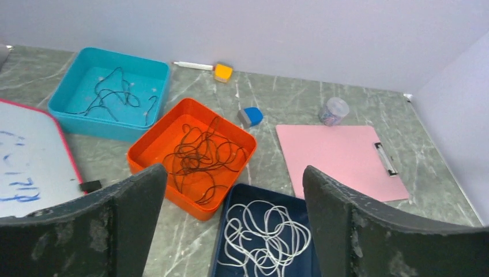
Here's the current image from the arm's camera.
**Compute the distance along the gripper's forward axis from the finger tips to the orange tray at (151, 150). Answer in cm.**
roughly 21.3 centimetres

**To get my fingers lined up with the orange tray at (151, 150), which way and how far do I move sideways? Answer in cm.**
left 17.8 centimetres

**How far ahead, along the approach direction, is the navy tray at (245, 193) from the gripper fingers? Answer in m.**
roughly 0.140 metres

